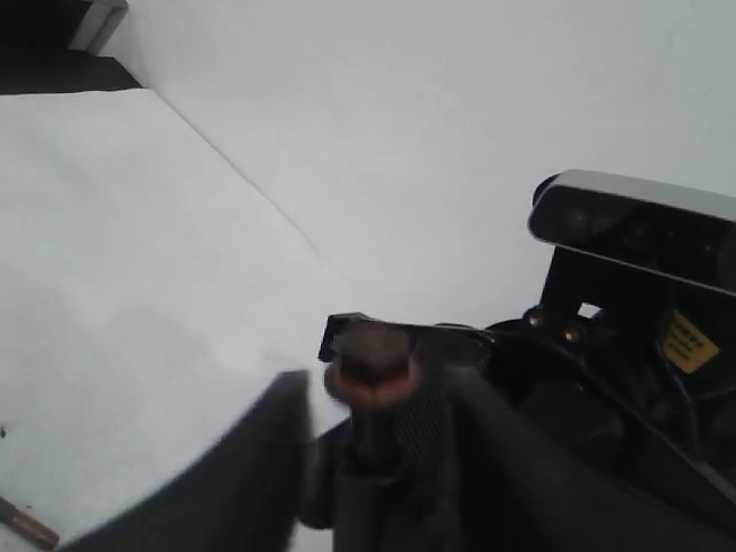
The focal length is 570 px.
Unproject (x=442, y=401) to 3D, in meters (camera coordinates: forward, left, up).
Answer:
(0.163, -0.021, -0.043)

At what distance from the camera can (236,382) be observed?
498mm

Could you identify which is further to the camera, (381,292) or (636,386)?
(381,292)

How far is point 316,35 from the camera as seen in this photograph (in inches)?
27.36

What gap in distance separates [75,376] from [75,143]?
27.8cm

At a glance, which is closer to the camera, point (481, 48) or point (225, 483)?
point (225, 483)

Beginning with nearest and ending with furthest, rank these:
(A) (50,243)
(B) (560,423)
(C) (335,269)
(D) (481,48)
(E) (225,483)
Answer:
1. (E) (225,483)
2. (B) (560,423)
3. (A) (50,243)
4. (D) (481,48)
5. (C) (335,269)

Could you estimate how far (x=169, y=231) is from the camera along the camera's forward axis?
0.580 m

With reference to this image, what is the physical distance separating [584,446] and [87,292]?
40.3 centimetres

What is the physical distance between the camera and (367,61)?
2.253 feet

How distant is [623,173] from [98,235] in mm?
543

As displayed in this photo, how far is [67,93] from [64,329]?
336 millimetres

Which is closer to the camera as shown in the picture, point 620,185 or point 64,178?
point 620,185

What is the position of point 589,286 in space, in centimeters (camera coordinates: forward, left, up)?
(21.4, -8.3, -1.3)

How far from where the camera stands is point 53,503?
326 mm

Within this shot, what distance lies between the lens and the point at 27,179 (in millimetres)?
488

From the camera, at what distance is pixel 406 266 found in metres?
0.740

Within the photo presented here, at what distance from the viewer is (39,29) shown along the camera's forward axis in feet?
2.193

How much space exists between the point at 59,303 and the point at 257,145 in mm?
385

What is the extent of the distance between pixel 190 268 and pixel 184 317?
0.228ft

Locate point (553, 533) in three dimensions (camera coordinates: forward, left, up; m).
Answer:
(0.063, -0.020, -0.031)

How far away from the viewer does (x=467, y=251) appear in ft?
2.339

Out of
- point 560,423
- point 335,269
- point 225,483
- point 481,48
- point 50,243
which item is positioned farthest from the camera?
point 335,269
